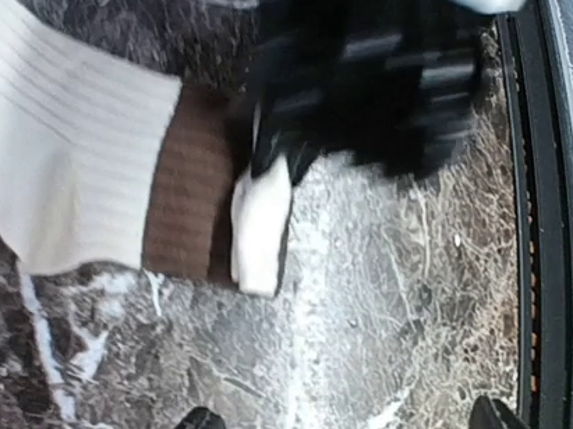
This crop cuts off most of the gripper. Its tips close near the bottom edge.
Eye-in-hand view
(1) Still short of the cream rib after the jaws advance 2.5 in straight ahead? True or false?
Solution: true
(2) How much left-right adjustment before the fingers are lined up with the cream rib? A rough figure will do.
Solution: For the cream rib: 5 in to the left.
